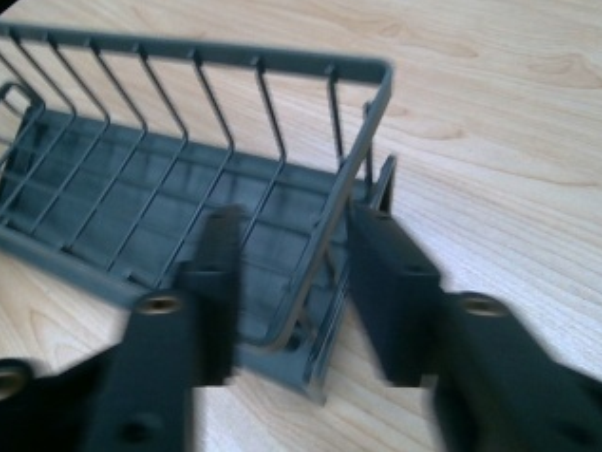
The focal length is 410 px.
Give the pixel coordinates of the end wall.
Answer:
(346,206)

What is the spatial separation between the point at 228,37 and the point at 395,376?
295 millimetres

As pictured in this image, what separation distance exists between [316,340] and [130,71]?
0.865 ft

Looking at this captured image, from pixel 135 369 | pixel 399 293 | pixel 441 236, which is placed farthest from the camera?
pixel 441 236

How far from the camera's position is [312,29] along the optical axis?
0.30 metres

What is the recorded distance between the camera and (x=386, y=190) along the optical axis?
0.579 ft

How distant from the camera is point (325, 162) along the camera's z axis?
238 millimetres

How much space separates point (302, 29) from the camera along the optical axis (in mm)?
298

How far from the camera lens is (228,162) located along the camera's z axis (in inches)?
7.93

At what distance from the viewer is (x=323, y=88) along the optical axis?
0.27m

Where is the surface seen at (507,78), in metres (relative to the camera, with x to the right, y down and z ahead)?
(0.117, -0.084, 0.245)

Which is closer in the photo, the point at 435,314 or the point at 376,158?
the point at 435,314

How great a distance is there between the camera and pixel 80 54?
0.34 m

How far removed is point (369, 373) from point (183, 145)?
14.2 centimetres

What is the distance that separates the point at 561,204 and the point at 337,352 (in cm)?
12.6

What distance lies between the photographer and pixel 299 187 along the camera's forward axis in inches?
7.39

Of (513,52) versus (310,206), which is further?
(513,52)

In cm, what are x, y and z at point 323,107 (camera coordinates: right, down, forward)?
(1.4, -7.4, 25.9)
